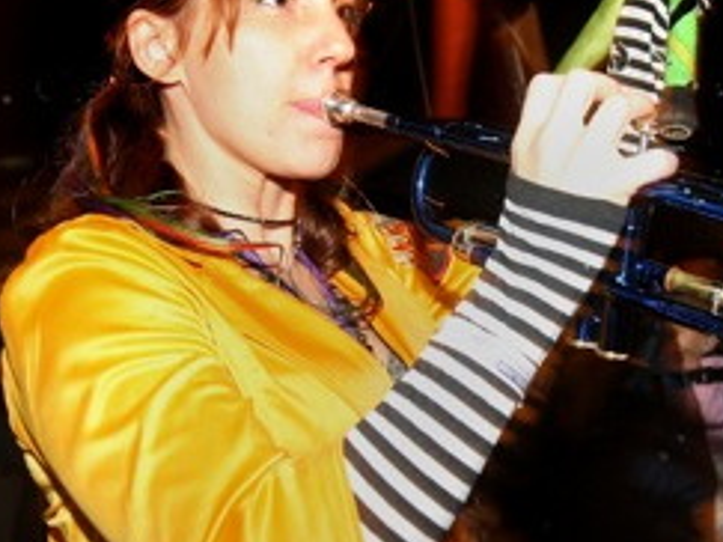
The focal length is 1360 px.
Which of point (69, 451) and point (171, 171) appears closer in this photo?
point (69, 451)

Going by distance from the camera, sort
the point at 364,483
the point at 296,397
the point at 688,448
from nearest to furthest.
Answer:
the point at 364,483
the point at 296,397
the point at 688,448

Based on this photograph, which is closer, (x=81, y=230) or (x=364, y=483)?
(x=364, y=483)

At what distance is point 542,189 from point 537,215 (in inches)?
1.4

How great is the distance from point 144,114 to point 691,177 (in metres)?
0.90

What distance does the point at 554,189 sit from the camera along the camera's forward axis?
1636 mm

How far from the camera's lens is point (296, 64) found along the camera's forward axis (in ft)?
6.79

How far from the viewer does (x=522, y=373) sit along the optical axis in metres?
1.58

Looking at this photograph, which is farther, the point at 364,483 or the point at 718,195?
the point at 718,195

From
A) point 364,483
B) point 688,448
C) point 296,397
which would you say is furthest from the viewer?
point 688,448

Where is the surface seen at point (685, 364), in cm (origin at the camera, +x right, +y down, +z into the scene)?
(103, 30, 425)

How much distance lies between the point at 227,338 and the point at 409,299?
61cm

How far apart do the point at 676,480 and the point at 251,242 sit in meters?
2.37

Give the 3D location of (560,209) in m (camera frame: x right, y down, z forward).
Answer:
(0.24, -0.07, 1.63)

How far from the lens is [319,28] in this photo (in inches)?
82.3

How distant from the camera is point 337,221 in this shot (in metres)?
2.41

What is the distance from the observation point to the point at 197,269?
6.58 feet

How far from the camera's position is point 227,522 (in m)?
1.59

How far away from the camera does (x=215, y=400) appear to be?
166 cm

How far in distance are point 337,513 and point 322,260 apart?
809 millimetres

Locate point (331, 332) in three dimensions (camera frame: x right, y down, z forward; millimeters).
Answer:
(-44, 93, 2086)

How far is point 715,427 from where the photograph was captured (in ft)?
14.5

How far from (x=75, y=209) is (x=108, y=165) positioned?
139mm
